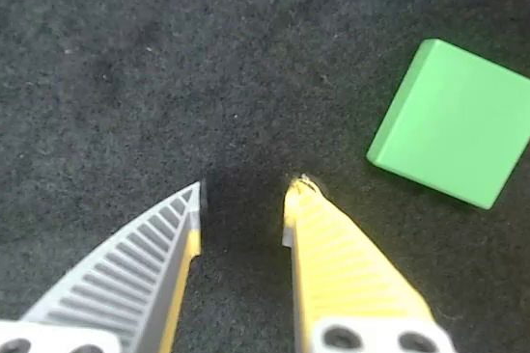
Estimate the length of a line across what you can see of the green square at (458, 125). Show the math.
Real size ≈ 3.9 cm
Edges: (431, 188), (487, 60)
Size in pixels = √((487 - 431)² + (188 - 60)²) = 140 px
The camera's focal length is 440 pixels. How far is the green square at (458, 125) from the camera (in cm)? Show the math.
Distance = focal length × real size / size in pixels = 440 × 3.9 / 140 = 12.3 cm
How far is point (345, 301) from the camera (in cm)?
8.0
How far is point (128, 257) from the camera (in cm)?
9.9
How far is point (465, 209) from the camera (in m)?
0.140
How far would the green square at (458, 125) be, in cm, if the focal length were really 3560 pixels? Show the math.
Distance = focal length × real size / size in pixels = 3560 × 3.9 / 140 = 99.2 cm
